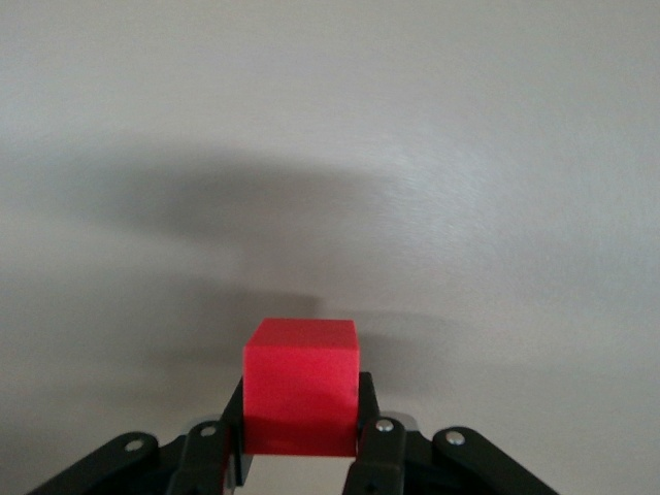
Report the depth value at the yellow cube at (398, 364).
I'd need a view that shows the yellow cube, and this one doesn't.
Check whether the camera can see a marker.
no
